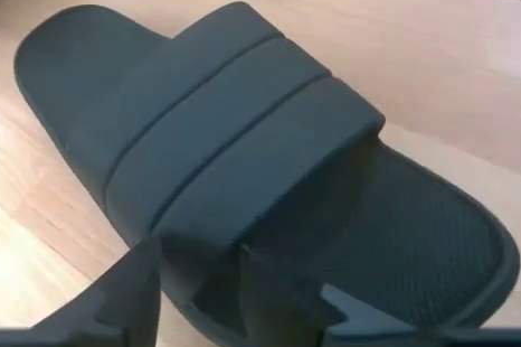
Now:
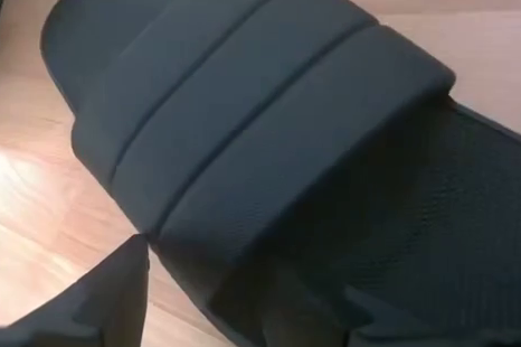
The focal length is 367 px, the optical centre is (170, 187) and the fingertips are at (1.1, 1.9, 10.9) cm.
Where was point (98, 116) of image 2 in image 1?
[93, 130]
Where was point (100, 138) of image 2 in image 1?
[95, 147]
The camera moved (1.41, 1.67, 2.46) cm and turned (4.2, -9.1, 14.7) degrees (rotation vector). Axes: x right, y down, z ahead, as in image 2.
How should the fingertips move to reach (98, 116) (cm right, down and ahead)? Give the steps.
In image 1: (93, 130)
Lens distortion: small
Corrected for the turn = (93, 130) rotated by (-4.2, 9.1, -14.7) degrees = (144, 171)
Disparity in y = 171 - 116 = 55 px
Pixels from centre = 171 - 187 = -16 px
Depth = (focal length × move down - pixels from centre × move ahead) / disparity = (367 × 1.67 - (-16) × 2.46) / 55 = (612.89 - (-39.36)) / 55 = 652.25 / 55 = 11.9 cm
Right of the camera = (x - centre x) × depth / focal length = (98 - 170) × 11.9 / 367 = -2.3 cm
Down from the camera = (y - centre y) × depth / focal length = (116 - 187) × 11.9 / 367 = -2.3 cm
Offset = (right, down, depth) - fingertips = (-2.3, -2.3, 11.9) - (1.1, 1.9, 10.9) = (-3.4, -4.2, 1.0) cm
Would closing now pinch that exact spot? no
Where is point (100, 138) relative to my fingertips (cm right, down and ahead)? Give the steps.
In image 1: (95, 147)
Lens distortion: small
Corrected for the turn = (95, 147) rotated by (-4.2, 9.1, -14.7) degrees = (150, 187)
Disparity in x = 150 - 100 = 50 px
Pixels from centre = 150 - 170 = -20 px
Depth = (focal length × move right - pixels from centre × move ahead) / disparity = (367 × 1.41 - (-20) × 2.46) / 50 = (517.47 - (-49.2)) / 50 = 566.67 / 50 = 11.3 cm
Right of the camera = (x - centre x) × depth / focal length = (100 - 170) × 11.3 / 367 = -2.2 cm
Down from the camera = (y - centre y) × depth / focal length = (138 - 187) × 11.3 / 367 = -1.5 cm
Offset = (right, down, depth) - fingertips = (-2.2, -1.5, 11.3) - (1.1, 1.9, 10.9) = (-3.3, -3.4, 0.4) cm
Would closing now pinch that exact spot? no
